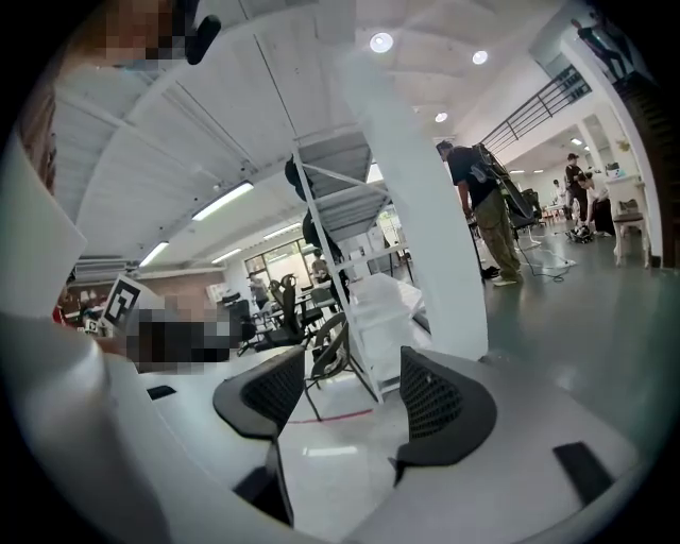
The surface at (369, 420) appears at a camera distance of 0.831 meters.
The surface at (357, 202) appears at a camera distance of 1.125 meters.
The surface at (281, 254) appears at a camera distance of 4.246 meters.
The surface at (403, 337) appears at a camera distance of 1.393 meters.
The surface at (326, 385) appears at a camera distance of 1.287 meters.
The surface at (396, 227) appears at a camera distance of 5.465 meters.
